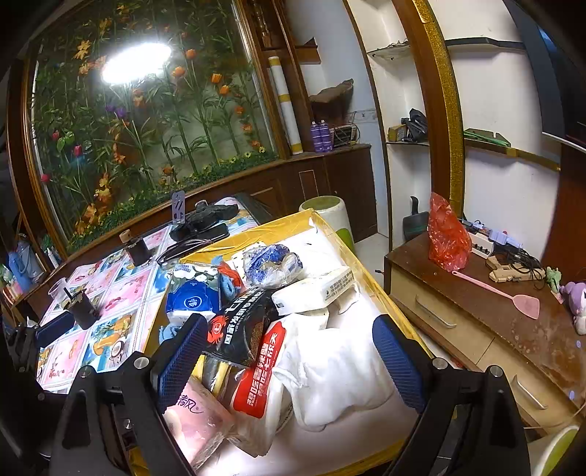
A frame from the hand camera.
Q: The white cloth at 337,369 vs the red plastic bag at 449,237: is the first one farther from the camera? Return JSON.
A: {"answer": false}
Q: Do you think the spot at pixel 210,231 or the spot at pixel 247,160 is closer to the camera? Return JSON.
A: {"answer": "spot at pixel 210,231"}
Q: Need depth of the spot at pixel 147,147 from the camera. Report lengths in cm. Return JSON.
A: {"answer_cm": 113.0}
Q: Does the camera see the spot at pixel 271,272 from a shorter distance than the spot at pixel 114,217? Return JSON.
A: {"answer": true}
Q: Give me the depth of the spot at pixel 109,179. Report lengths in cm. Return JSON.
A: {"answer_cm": 107.6}
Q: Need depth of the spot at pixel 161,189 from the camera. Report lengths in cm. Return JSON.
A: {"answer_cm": 128.6}
